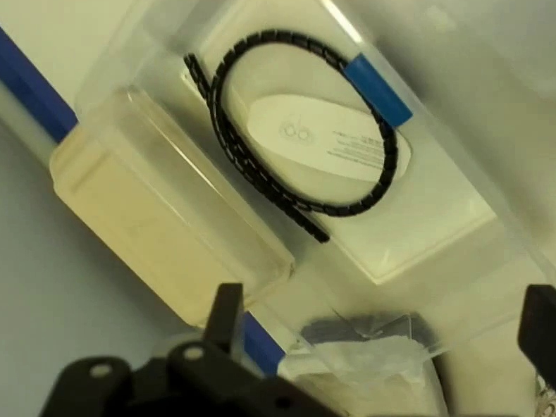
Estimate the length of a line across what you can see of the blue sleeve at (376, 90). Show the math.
Physical size ≈ 6.3 cm
Edges: (350, 61), (404, 122)
Size in the image = √((404 - 350)² + (122 - 61)²) = 81 px
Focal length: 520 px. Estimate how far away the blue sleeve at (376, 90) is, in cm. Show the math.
Depth = focal length · physical size / size in the image = 520 · 6.3 / 81 = 40.4 cm
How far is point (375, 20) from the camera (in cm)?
39.8
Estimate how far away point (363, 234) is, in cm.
50.4
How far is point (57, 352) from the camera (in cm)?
52.6
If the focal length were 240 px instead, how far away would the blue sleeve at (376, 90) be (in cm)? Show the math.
Depth = focal length · physical size / size in the image = 240 · 6.3 / 81 = 18.7 cm
